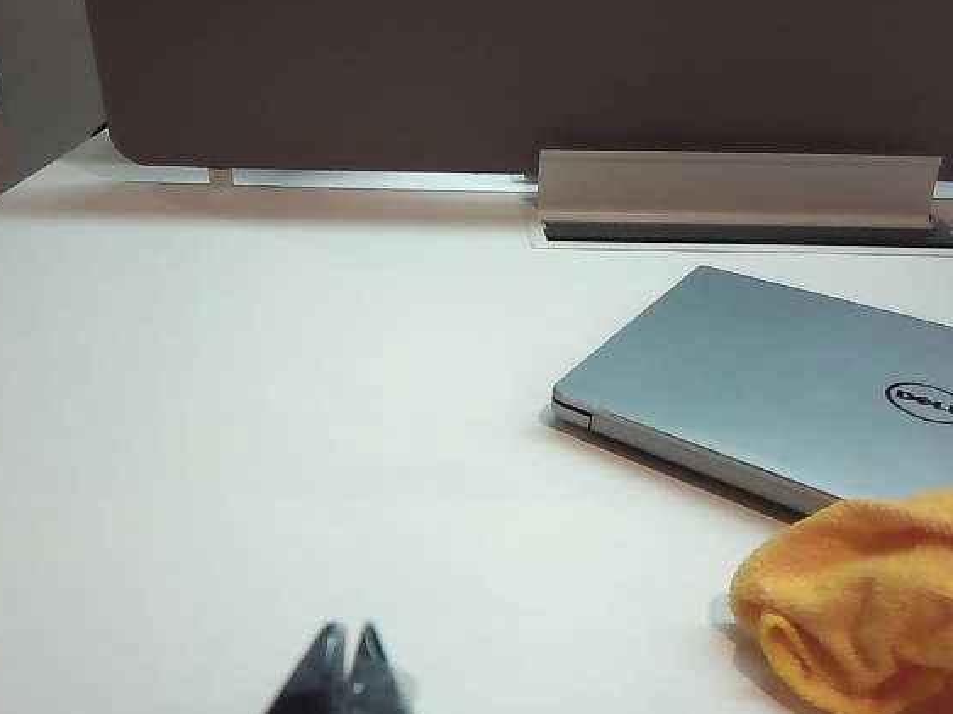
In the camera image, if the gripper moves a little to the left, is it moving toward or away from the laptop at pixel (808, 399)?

away from

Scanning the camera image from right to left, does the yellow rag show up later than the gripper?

no

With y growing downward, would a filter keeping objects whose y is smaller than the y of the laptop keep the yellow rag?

no

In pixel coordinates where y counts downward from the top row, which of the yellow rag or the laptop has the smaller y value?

the laptop

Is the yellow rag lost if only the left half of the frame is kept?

yes

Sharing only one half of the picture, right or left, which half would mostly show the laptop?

right

